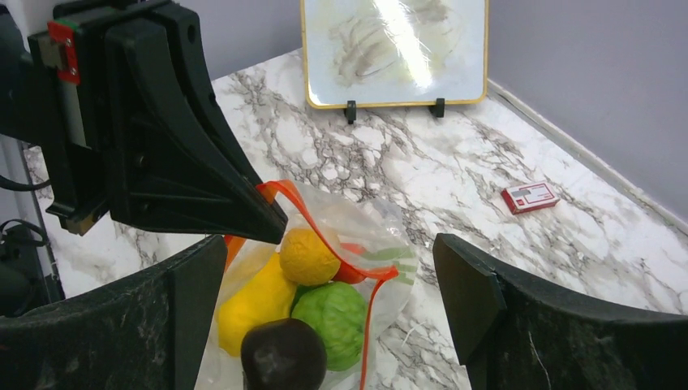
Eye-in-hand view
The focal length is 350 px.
am i right that the surface at (182, 268) is further from camera than the surface at (118, 88)
Reply YES or NO.
Answer: NO.
What depth would a depth sensor at the camera report for the surface at (444, 323)?
Answer: 0.405 meters.
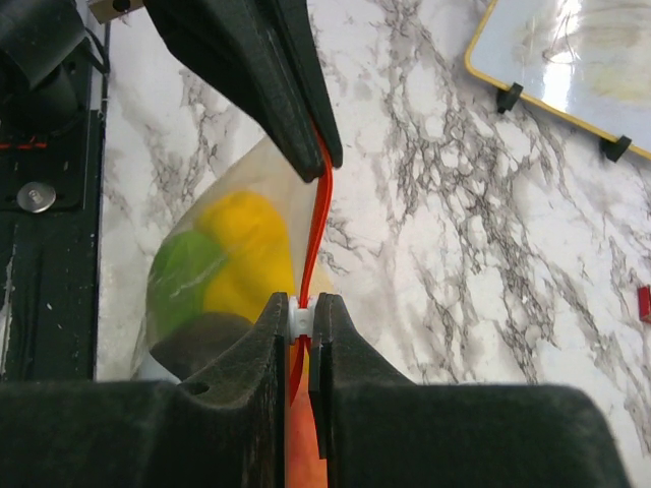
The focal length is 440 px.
What depth would a depth sensor at the camera report for the surface at (410, 101)?
Answer: 0.518 meters.
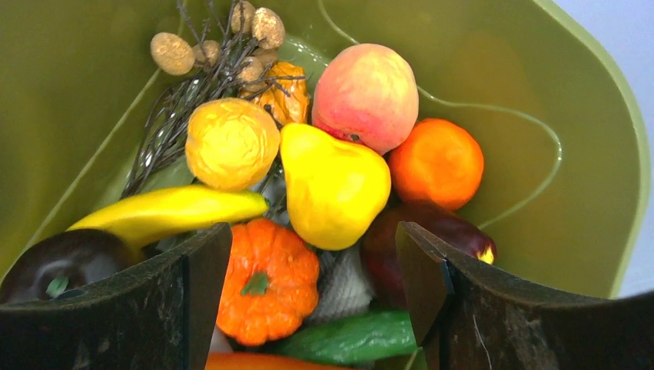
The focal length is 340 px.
What depth would a depth sensor at the camera report for the surface at (328, 233)?
Answer: 0.210 meters.
